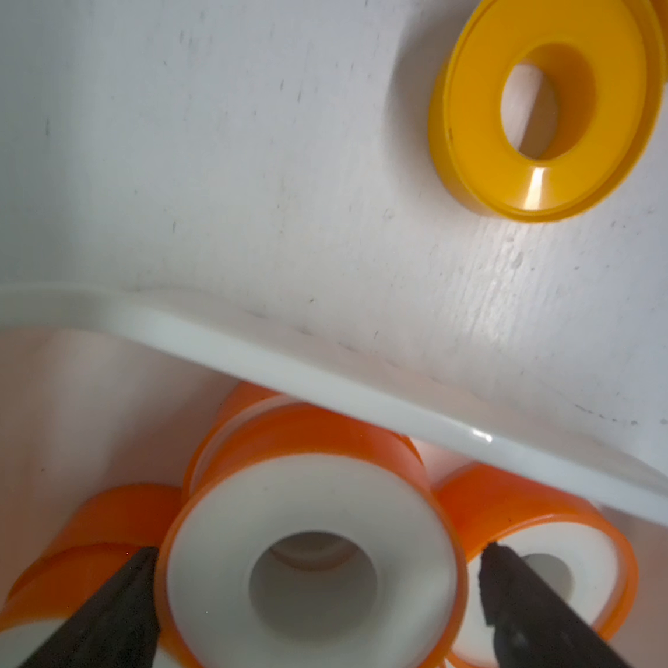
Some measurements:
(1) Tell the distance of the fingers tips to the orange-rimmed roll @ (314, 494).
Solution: 2.3 cm away.
